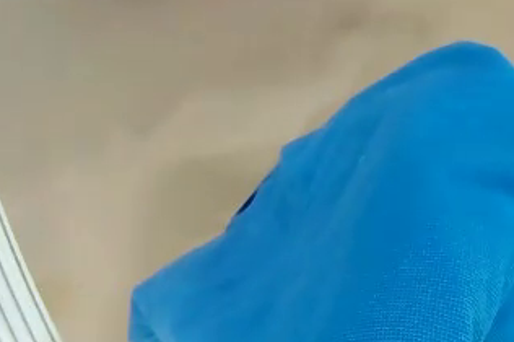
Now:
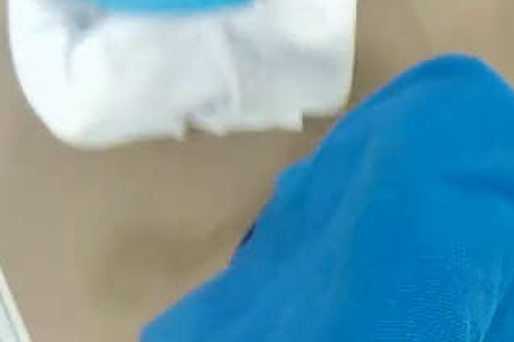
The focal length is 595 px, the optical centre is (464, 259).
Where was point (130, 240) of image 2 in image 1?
[100, 99]
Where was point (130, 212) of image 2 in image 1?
[101, 72]
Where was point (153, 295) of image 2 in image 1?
[120, 153]
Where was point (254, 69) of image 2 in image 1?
out of view
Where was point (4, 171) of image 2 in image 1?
out of view
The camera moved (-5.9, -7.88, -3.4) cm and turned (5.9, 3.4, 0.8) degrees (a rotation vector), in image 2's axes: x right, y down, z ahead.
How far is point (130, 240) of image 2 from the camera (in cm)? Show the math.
In image 1: (100, 99)
Lens distortion: too large to triangulate
Depth by eye ≈ 50.0 cm
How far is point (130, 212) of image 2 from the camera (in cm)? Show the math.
In image 1: (101, 72)
Lens distortion: too large to triangulate
Depth by eye ≈ 49.7 cm
